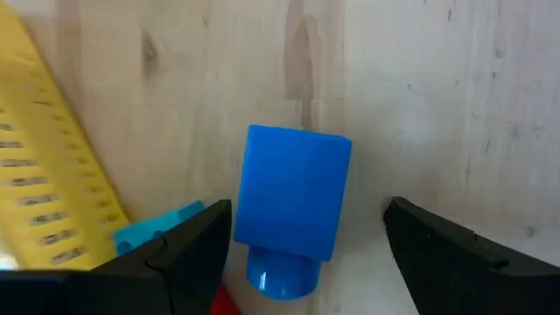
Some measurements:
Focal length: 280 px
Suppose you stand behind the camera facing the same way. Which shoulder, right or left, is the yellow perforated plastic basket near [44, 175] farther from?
right
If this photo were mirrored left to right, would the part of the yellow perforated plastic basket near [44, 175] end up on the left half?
no
